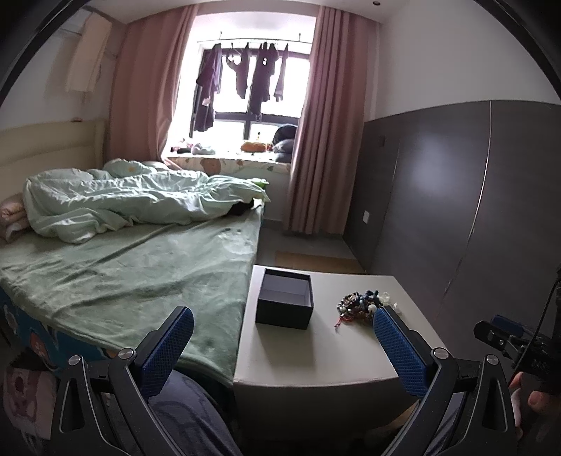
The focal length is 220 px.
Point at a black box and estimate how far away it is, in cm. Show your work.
Location: (285, 303)
Edge pixels: (259, 294), (313, 303)
Span in pixels = sqrt((313 - 259)**2 + (303 - 294)**2) = 55 px
Actual span ~ 10.1 cm
Distance from the camera = focal length * actual span / span in pixels = 220 * 10.1 / 55 = 40.4 cm
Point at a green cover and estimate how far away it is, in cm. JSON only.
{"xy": [108, 290], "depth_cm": 36.6}
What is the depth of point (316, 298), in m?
0.491
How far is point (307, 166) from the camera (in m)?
1.727
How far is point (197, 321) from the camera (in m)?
0.364
